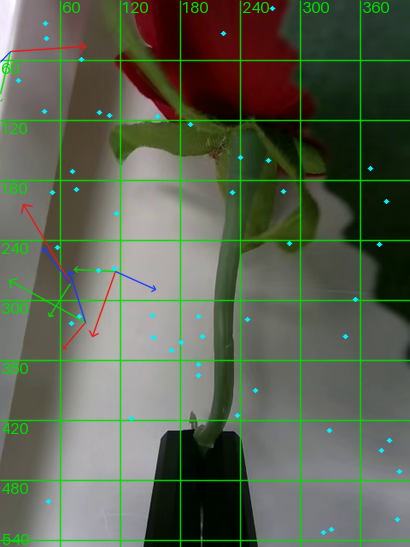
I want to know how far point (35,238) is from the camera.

10.0cm

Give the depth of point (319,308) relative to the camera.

11.0cm

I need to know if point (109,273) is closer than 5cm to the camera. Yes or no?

no

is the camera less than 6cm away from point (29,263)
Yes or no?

no

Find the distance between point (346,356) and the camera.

11.1cm

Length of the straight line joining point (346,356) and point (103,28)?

13.6cm

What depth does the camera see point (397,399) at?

11.0cm

